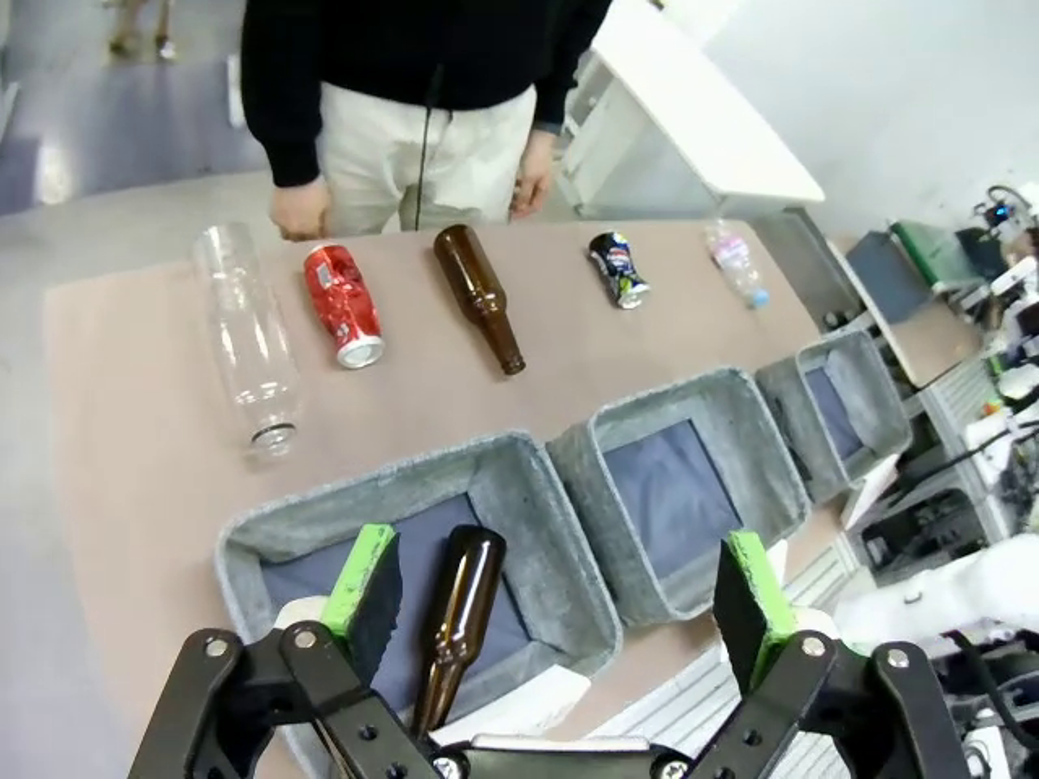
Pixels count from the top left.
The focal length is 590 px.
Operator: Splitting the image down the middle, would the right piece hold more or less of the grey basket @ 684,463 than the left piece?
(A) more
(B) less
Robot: A
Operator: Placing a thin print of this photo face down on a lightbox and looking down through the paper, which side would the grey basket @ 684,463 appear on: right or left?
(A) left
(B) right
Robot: A
